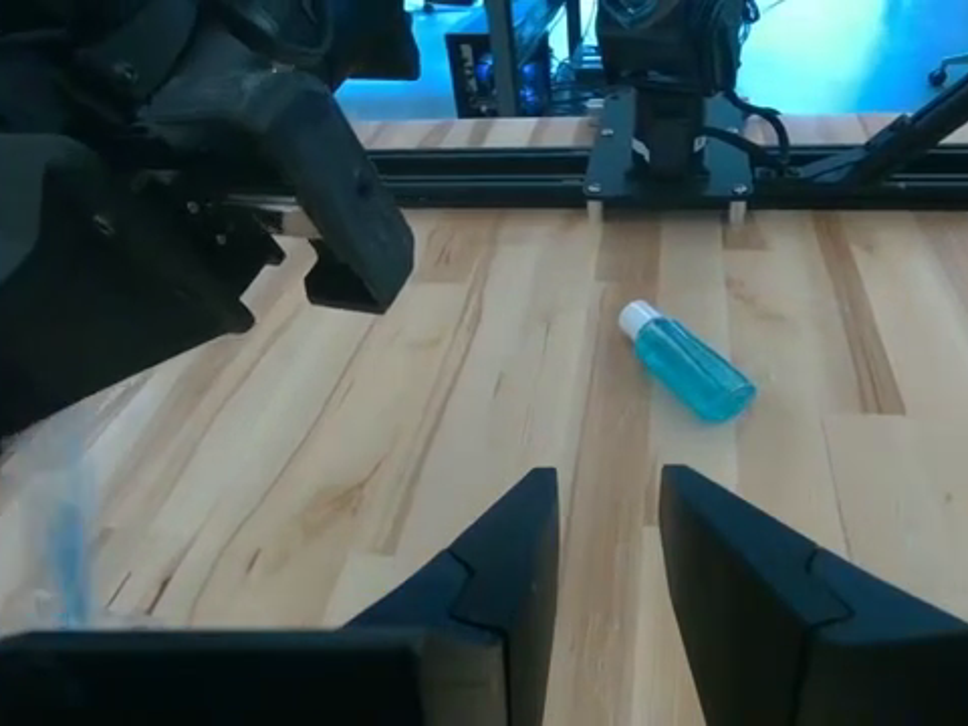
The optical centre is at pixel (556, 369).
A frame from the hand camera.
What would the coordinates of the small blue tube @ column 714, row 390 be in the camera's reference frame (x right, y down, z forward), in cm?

(8.2, 1.1, 33.5)

